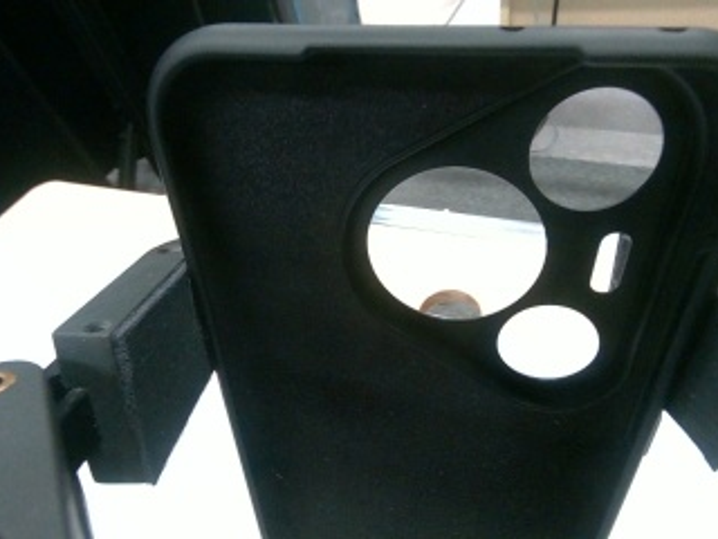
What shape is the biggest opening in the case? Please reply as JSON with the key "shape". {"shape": "round"}
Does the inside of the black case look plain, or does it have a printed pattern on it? It looks plain, with no printed pattern.
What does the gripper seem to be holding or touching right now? The gripper appears to be holding a black phone case between its jaws.
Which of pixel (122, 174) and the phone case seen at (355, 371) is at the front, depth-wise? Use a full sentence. Weighing pixel (122, 174) against the phone case seen at (355, 371) for camera distance, the nearer is the phone case seen at (355, 371).
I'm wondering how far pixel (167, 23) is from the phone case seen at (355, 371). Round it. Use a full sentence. Measured in 3D, the distance from the phone case seen at (355, 371) to pixel (167, 23) is 140 cm.
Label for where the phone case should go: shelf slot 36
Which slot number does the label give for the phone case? The label gives shelf slot 36 for the phone case.
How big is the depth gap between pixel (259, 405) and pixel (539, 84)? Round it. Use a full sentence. The range offset of pixel (259, 405) beyond pixel (539, 84) is 3 cm.
